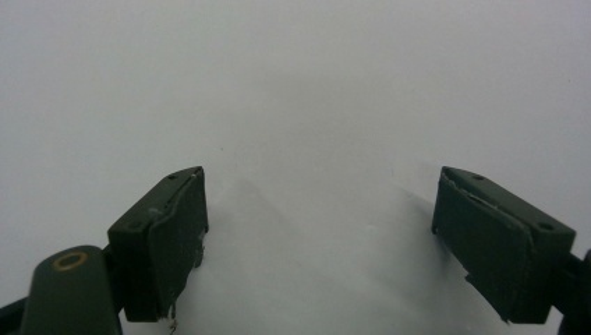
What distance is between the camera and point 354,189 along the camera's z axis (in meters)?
0.122

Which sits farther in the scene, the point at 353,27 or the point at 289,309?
the point at 353,27

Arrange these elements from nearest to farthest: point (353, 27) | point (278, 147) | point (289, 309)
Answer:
point (289, 309), point (278, 147), point (353, 27)

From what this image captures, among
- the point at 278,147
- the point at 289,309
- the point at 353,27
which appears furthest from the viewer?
the point at 353,27

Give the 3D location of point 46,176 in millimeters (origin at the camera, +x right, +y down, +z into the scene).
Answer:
(-99, 4, 120)

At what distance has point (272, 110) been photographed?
13.8cm

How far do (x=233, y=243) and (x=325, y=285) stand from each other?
36 millimetres

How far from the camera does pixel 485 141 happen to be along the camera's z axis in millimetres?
132

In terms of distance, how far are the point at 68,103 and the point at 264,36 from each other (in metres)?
0.099

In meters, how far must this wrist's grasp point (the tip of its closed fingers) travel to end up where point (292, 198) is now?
0.013

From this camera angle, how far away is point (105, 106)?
0.451 feet

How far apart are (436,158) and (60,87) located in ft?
0.573

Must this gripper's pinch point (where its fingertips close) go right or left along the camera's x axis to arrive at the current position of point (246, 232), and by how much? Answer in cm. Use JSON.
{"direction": "left", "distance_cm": 2.7}

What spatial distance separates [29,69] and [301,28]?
0.137m

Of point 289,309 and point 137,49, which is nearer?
point 289,309

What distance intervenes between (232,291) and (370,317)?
0.047 meters

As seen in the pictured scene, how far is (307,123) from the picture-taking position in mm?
135

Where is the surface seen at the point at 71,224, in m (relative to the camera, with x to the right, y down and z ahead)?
(-0.083, 0.021, 0.112)

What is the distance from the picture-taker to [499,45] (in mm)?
158

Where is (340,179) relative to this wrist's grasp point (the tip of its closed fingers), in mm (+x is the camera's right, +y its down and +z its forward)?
(10, -2, 11)

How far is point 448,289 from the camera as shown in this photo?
0.346 feet

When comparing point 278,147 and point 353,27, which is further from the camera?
point 353,27

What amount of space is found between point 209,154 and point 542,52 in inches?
6.81

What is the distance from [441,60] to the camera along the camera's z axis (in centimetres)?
15.4

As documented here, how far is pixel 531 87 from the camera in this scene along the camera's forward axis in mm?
144

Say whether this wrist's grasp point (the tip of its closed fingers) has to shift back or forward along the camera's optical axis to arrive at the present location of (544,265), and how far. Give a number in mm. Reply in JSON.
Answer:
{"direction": "back", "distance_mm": 51}

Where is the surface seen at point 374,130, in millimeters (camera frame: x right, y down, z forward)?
(35, -16, 134)
